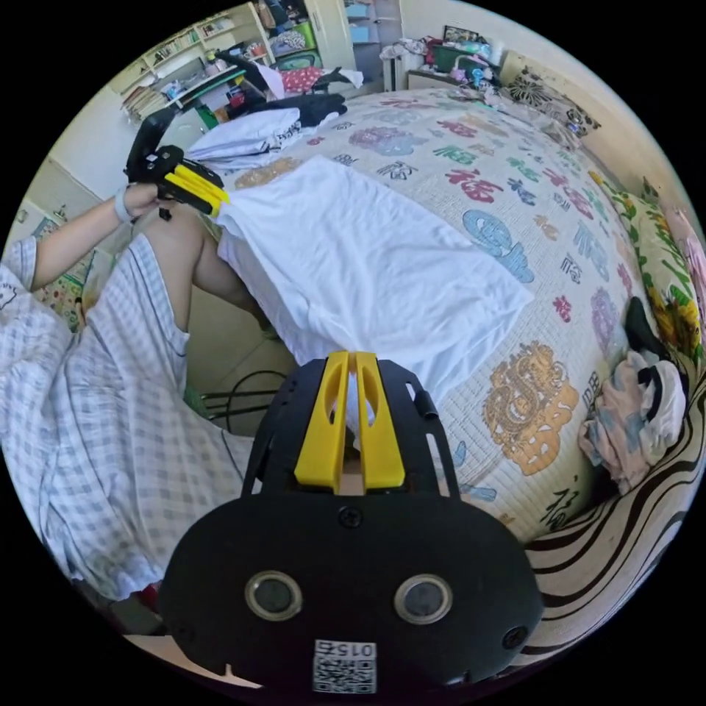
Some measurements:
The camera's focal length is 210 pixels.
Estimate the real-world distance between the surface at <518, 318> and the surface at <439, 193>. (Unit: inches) 9.7
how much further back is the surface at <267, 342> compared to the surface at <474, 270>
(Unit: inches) 20.1
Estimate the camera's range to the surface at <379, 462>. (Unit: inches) 2.4
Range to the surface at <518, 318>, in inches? 9.1
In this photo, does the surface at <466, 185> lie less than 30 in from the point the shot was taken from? yes
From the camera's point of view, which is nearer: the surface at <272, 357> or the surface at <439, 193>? surface at <439, 193>
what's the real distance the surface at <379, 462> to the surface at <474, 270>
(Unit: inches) 11.5
